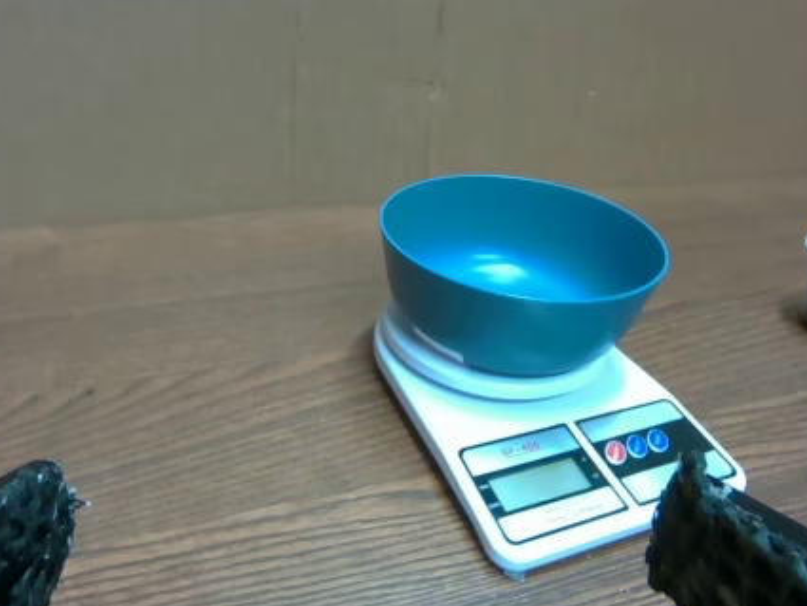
The blue bowl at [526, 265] sits 0.37 m from the gripper's fingertips.
From the lens, the white scale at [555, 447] is about 0.32 m away.
Laterally, the white scale lies away from the gripper tips by 0.10 m to the right.
